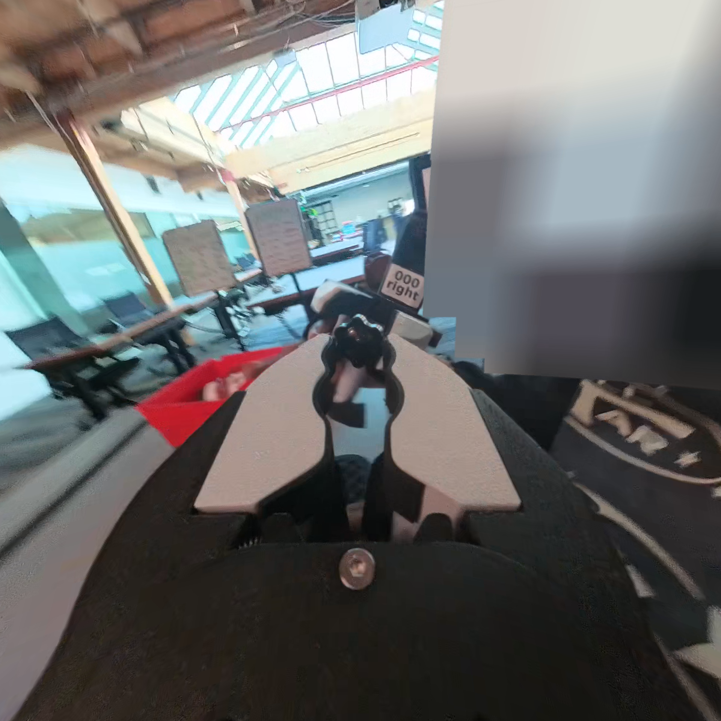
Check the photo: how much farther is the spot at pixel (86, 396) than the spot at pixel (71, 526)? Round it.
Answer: 6 ft
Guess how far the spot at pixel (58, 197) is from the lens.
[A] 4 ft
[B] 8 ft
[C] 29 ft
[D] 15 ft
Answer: [D] 15 ft
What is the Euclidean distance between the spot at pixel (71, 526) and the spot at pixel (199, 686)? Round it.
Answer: 2 ft
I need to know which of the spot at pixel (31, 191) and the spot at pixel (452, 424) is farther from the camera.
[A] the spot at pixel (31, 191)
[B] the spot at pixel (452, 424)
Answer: [A] the spot at pixel (31, 191)
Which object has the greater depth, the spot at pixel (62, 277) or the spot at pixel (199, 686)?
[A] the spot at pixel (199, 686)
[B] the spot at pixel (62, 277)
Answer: [B] the spot at pixel (62, 277)
